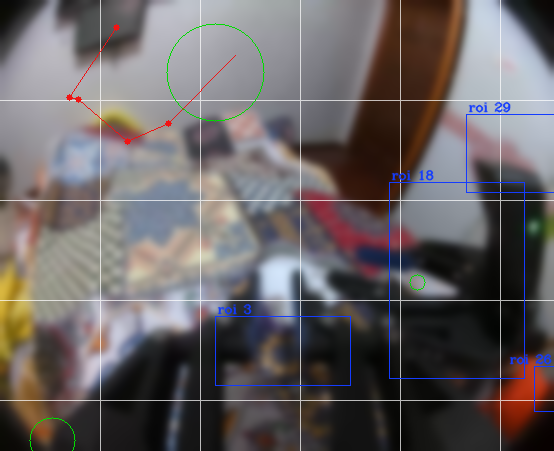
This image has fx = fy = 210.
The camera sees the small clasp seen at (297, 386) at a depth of 5.8 in.
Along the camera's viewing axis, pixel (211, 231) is 10.4 in out.
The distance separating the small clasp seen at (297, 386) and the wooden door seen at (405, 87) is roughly 77.8 in.
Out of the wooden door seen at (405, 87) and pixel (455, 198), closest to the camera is pixel (455, 198).
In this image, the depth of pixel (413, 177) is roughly 39.9 in.
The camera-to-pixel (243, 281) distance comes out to 9.0 in.
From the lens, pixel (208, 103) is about 46.0 in away.
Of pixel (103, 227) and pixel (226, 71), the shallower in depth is pixel (103, 227).
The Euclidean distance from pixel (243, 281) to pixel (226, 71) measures 53.3 in.
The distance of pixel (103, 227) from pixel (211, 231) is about 6.9 in.
